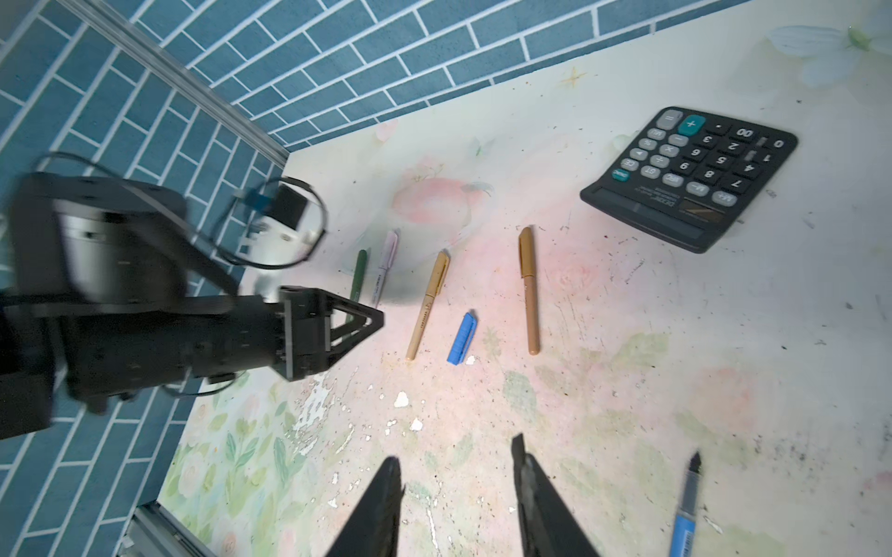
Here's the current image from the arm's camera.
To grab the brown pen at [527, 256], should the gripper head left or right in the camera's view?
right

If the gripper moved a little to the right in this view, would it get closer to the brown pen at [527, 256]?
yes

